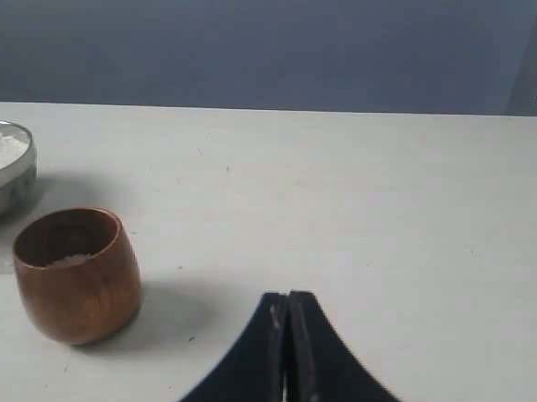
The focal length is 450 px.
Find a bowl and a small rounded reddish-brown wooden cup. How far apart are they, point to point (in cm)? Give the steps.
Bowl: at (17, 150), depth ≈ 44.5 cm
Small rounded reddish-brown wooden cup: at (99, 286), depth ≈ 28.8 cm
Difference in the image plane ≈ 17.8 cm
Depth difference = 44.5 − 28.8 = 15.7 cm
Distance = √(difference in the image plane² + depth difference²) = √(17.8² + 15.7²) = 23.7 cm
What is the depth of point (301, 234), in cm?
42.7
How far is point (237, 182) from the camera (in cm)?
50.2
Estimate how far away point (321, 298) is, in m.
0.360
